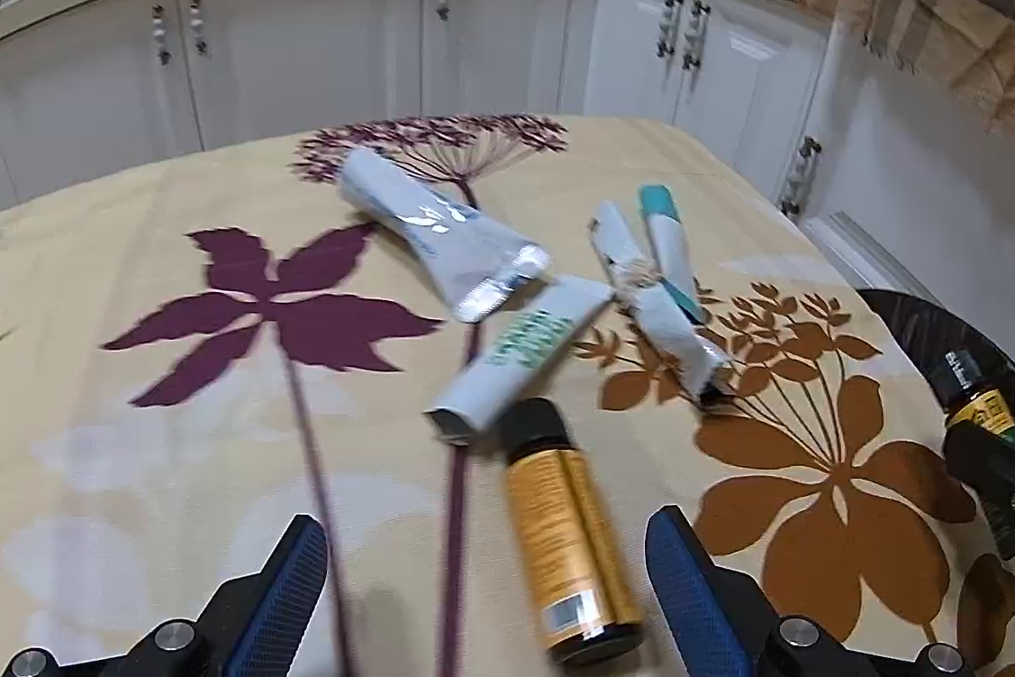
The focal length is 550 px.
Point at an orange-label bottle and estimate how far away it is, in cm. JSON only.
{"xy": [567, 544], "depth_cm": 12.1}
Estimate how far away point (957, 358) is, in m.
0.132
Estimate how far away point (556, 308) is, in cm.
19.6
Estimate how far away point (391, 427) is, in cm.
16.8
